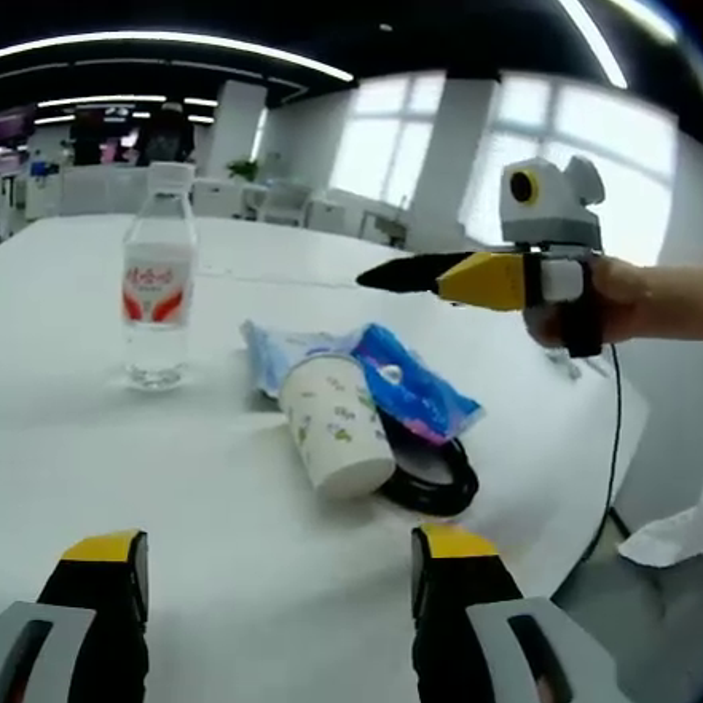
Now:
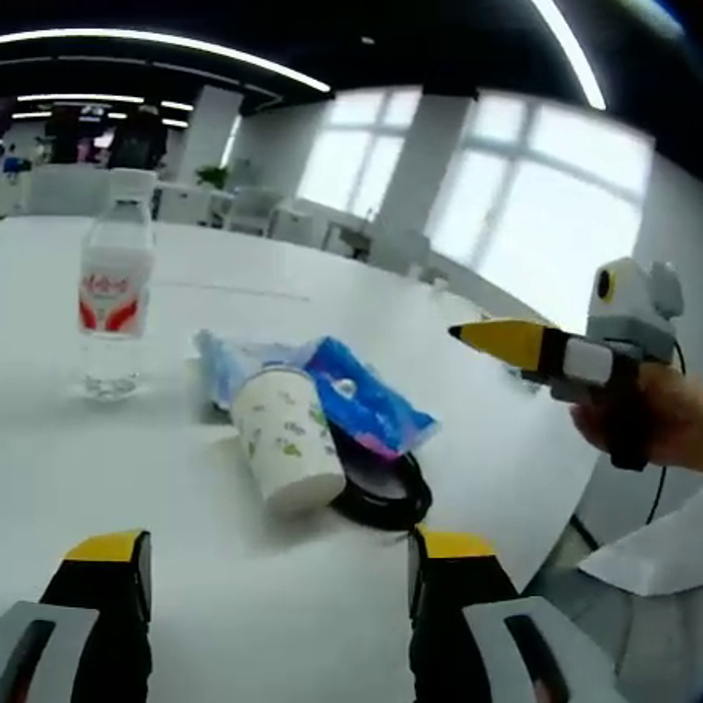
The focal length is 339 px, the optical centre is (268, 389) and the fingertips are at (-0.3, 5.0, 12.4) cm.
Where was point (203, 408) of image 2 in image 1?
[252, 396]
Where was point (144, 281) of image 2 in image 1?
[188, 272]
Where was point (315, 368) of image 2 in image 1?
[361, 353]
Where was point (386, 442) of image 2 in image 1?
[434, 427]
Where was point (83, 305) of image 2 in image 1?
[128, 297]
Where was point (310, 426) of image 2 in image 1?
[359, 411]
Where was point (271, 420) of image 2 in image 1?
[321, 405]
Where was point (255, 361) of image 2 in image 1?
[301, 349]
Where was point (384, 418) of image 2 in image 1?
[431, 403]
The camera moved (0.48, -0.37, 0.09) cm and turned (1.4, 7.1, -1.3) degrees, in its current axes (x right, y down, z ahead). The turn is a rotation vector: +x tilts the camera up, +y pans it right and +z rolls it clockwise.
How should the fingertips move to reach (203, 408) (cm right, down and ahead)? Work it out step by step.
In image 1: (252, 396)
Lens distortion: small
Without the rotation = (252, 396) rotated by (-1.4, -7.1, 1.3) degrees = (209, 404)
Shift in x = 209 - 203 = 6 px, too small to triangulate
Estimated depth ≈ 28.5 cm
Right of the camera ≈ -5.6 cm
Down from the camera ≈ 1.7 cm
From the fingertips = (right, down, depth) - fingertips = (-5.6, 1.7, 28.5) - (-0.3, 5.0, 12.4) = (-5.3, -3.3, 16.1) cm
Would the fingertips close on that exact spot? no
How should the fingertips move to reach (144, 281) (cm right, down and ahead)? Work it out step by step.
In image 1: (188, 272)
Lens distortion: too large to triangulate
Estimated depth ≈ 21.4 cm
Right of the camera ≈ -8.6 cm
Down from the camera ≈ -7.4 cm
From the fingertips = (right, down, depth) - fingertips = (-8.6, -7.4, 21.4) - (-0.3, 5.0, 12.4) = (-8.3, -12.4, 9.0) cm
Would the fingertips close on that exact spot? no
